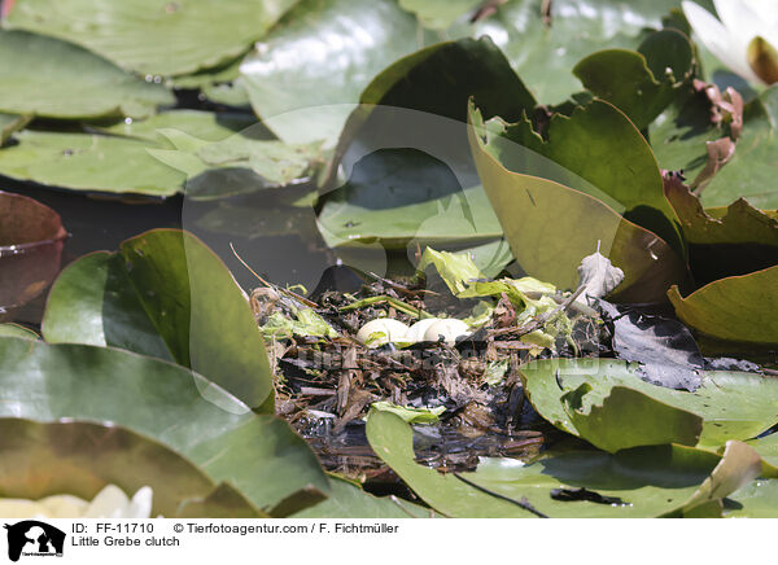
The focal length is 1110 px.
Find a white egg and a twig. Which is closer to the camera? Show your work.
White egg: at (381, 332), depth ≈ 80.4 cm
Twig: at (502, 496), depth ≈ 71.0 cm
Compare the depths: 71.0 < 80.4
Answer: twig
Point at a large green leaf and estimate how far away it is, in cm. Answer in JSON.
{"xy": [569, 471], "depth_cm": 73.8}
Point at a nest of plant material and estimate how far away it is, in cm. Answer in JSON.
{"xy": [412, 371], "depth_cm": 79.1}
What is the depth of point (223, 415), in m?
0.699
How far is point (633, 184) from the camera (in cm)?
87.3
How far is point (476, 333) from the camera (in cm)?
80.1
